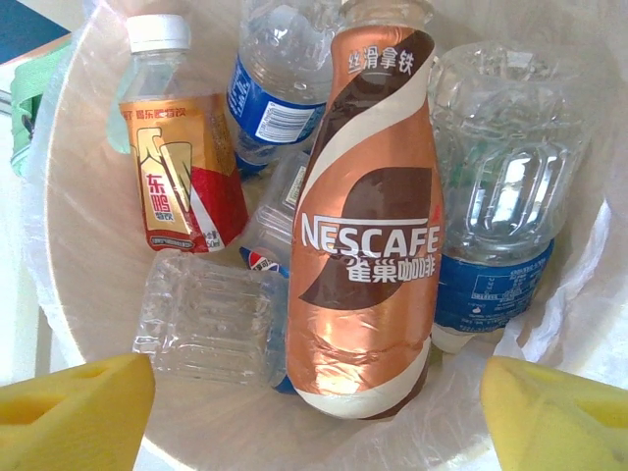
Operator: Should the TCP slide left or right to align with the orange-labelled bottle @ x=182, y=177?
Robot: I'd say left.
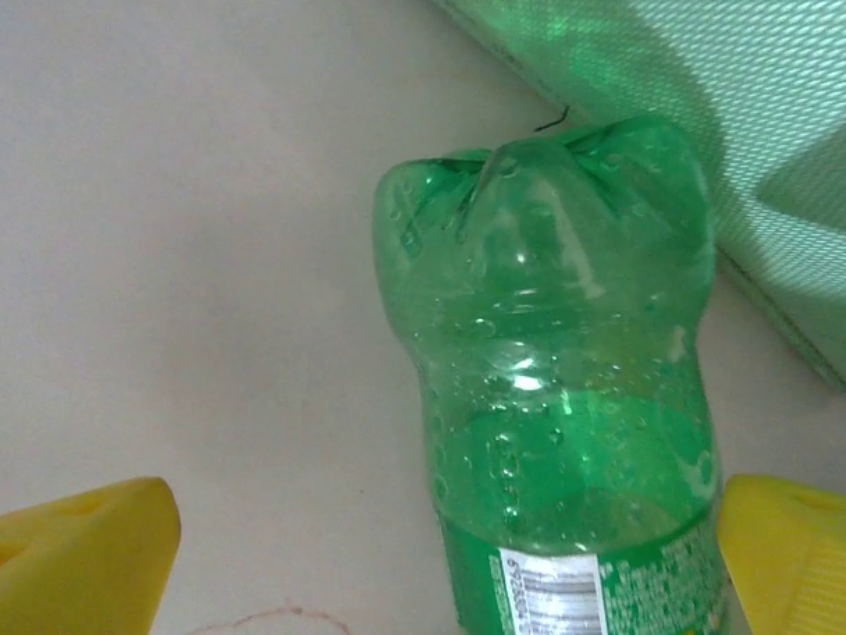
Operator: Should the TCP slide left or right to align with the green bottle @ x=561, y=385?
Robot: I'd say right.
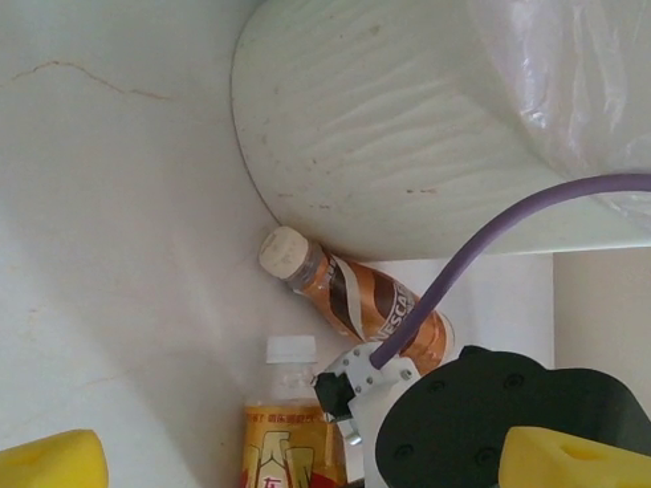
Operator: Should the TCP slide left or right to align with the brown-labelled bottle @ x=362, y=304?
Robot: I'd say right.
